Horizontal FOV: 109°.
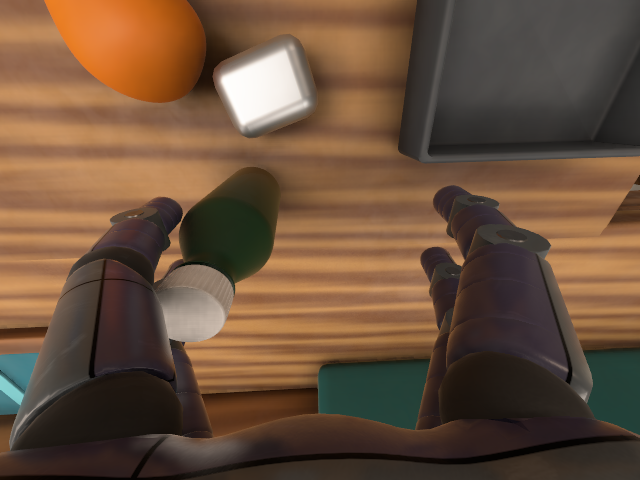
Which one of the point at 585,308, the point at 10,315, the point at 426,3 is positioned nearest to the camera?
the point at 426,3

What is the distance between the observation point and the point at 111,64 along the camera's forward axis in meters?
0.147

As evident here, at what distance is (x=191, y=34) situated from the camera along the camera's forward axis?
0.514 ft

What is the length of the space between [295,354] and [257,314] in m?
0.118

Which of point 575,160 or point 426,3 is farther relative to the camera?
point 575,160

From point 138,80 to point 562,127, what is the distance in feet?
1.289

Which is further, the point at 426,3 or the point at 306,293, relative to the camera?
the point at 306,293

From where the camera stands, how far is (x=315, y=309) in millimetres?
368

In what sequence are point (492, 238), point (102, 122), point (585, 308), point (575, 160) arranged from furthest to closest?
point (585, 308) → point (575, 160) → point (102, 122) → point (492, 238)

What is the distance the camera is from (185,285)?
0.087 metres

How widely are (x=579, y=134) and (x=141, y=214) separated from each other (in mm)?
404

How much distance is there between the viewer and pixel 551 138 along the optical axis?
0.249 m

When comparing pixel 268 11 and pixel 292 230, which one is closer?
pixel 268 11

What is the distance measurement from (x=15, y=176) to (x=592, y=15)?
23.26 inches

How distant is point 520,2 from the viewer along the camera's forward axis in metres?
0.195

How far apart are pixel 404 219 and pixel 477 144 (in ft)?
0.358

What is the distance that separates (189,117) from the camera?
9.16 inches

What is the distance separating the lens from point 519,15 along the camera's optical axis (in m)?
0.199

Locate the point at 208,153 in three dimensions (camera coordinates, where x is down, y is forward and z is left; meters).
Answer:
(-0.094, 0.250, 0.121)

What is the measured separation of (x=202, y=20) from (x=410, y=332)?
1.589 feet

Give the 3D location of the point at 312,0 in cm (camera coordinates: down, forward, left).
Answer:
(-20.3, 19.5, 0.6)

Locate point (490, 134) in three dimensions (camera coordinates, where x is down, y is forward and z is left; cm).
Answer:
(-11.2, 24.4, -18.2)

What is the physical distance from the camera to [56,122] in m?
0.230
